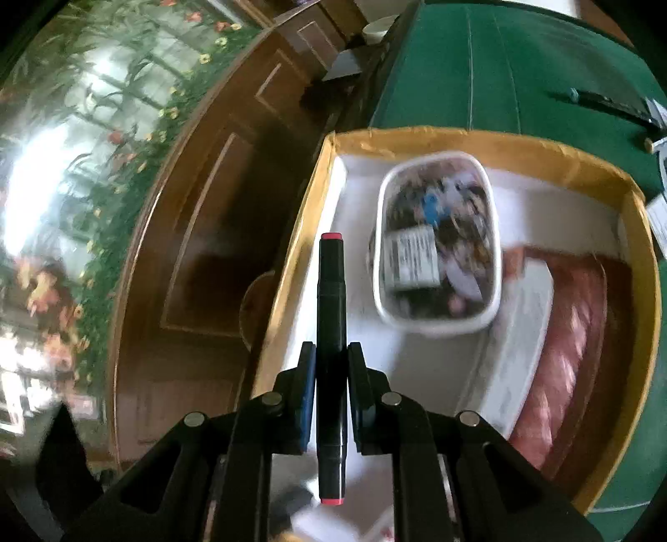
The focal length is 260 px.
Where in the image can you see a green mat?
(500,62)

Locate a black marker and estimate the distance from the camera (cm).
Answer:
(330,292), 12.7 cm

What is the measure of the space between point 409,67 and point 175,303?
825mm

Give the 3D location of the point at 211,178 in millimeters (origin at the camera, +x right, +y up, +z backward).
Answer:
(-385, 334, -714)

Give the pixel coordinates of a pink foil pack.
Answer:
(570, 333)

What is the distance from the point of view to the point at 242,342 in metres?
0.96

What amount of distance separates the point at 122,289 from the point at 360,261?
2.344ft

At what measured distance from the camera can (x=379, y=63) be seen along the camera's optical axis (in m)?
0.23

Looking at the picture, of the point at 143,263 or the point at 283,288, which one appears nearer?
the point at 283,288

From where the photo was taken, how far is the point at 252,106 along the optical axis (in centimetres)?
74.8

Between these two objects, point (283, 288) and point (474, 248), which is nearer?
point (474, 248)

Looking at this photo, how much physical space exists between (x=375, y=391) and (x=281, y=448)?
39mm

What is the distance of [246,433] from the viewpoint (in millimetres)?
60

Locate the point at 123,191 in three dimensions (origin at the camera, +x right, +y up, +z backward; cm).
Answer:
(-60.2, 26.4, -52.9)

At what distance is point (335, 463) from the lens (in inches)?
3.90

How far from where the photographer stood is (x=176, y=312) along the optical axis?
71.1 cm

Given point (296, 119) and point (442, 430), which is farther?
point (296, 119)

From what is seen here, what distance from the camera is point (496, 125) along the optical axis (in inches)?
5.88

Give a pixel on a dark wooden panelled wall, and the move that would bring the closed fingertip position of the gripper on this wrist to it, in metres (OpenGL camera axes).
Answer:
(200, 250), offset (-0.421, 0.138, -0.620)

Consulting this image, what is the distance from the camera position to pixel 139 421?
23.60 inches

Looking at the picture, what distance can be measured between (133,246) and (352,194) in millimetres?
682
